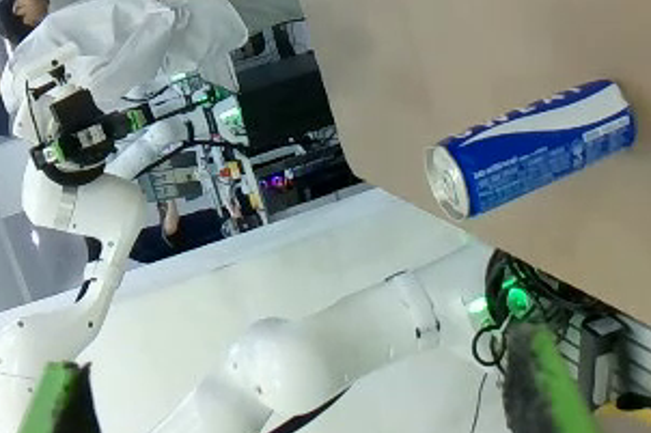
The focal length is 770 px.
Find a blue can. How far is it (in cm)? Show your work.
Position in the image: (542, 143)
Edges: (432, 190), (627, 104)
Size in the image = sqrt((627 - 432)^2 + (190 - 104)^2) = 213 px
Actual size: about 14.0 cm
Depth = focal length * actual size / size in the image = 770 * 14.0 / 213 = 50.6 cm
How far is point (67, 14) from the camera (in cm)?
196.4
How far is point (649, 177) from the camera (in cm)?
48.0
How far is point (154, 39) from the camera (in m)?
1.968
